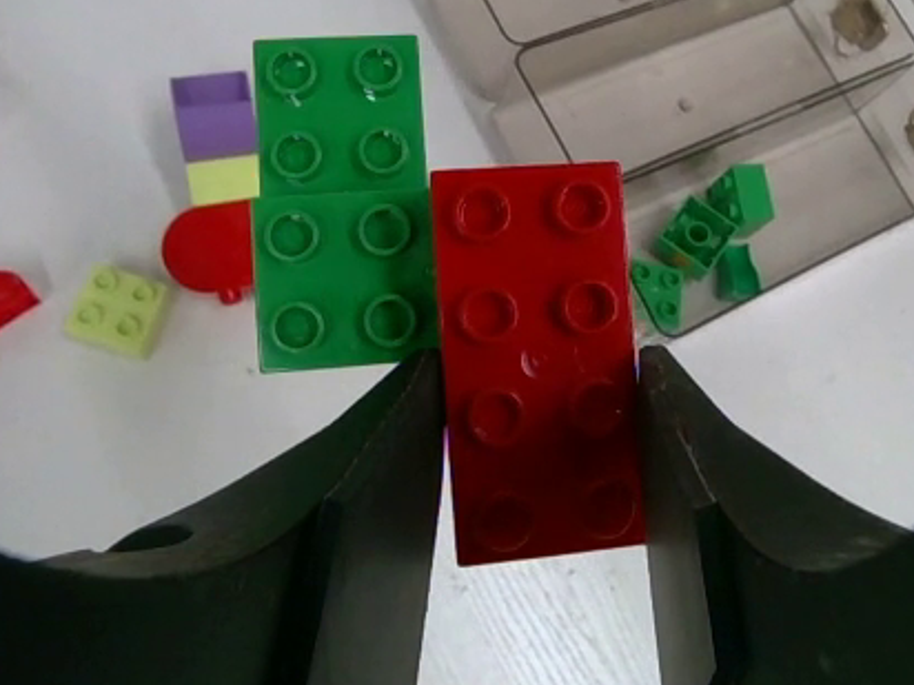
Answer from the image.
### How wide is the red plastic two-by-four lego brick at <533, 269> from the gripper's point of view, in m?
0.030 m

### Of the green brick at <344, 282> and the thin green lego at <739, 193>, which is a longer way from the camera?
the thin green lego

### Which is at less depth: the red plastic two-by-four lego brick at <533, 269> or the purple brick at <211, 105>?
the red plastic two-by-four lego brick

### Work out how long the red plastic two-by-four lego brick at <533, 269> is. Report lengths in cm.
6.2 cm

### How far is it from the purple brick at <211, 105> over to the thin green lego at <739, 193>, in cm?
26.0 cm

